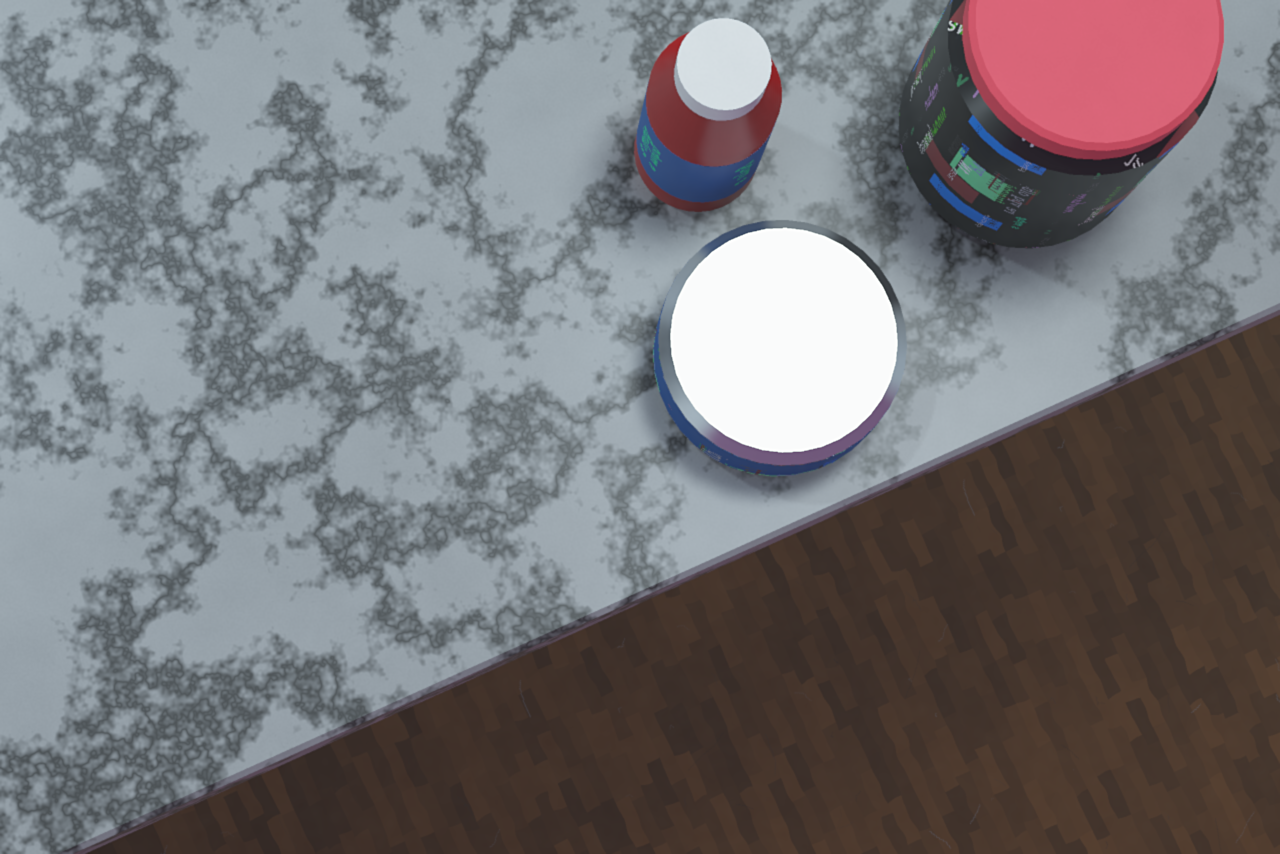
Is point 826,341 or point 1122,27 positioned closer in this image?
point 1122,27

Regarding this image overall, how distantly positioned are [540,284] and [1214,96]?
252 millimetres

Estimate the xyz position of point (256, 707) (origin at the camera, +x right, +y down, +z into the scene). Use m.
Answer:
(-0.131, 0.095, 0.997)

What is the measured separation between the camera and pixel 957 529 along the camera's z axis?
5.923ft

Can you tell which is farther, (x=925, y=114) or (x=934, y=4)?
(x=934, y=4)

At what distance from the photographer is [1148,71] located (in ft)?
2.997

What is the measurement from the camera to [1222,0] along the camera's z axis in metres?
1.057

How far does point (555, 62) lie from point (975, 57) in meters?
0.185

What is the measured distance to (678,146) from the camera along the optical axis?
958 millimetres

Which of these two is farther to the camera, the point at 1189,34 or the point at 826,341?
the point at 826,341

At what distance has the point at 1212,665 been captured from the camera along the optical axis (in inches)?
70.93

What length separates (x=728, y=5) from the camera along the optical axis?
104.6 cm

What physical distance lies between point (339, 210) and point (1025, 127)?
25.3 cm

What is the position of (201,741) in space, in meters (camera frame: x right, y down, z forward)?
(-0.149, 0.107, 0.994)

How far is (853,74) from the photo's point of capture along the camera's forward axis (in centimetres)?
104.5

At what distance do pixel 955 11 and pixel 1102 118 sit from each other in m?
0.061

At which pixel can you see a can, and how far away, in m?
[779,347], 0.992 m

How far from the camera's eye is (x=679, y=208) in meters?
1.032
